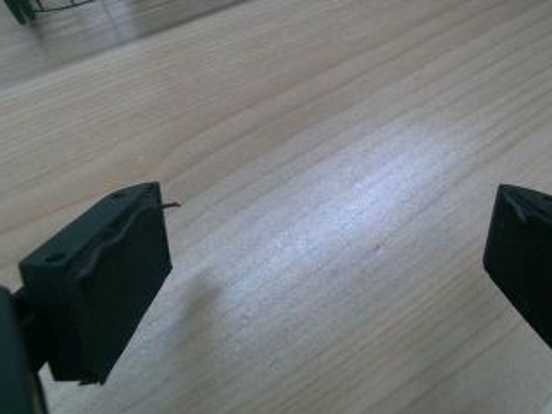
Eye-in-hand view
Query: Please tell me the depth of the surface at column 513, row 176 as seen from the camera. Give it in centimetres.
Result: about 14.1 centimetres
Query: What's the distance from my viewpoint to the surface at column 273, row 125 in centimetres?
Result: about 15.2 centimetres
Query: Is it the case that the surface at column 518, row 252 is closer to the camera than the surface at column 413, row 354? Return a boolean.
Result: true
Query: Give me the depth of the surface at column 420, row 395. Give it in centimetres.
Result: about 10.8 centimetres
